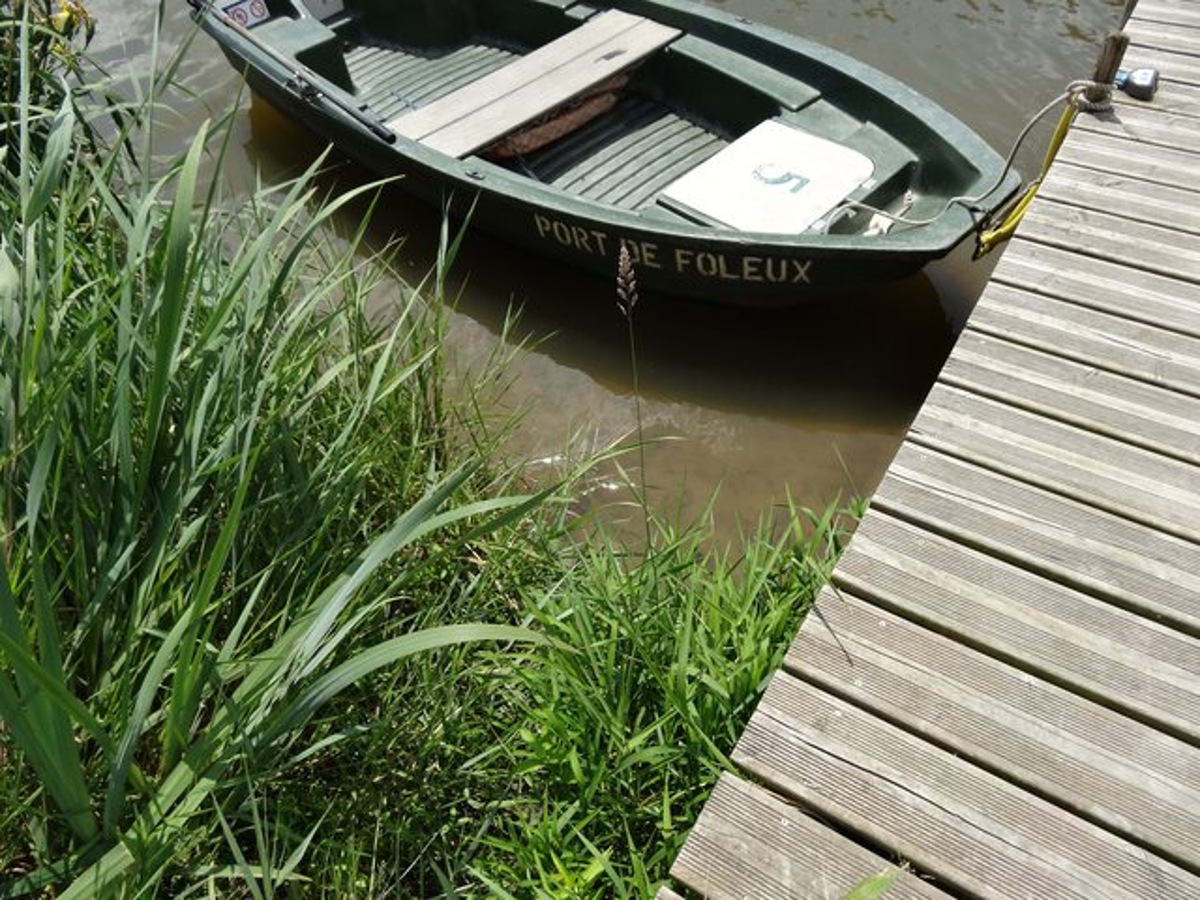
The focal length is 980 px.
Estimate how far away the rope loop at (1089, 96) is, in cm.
334.4
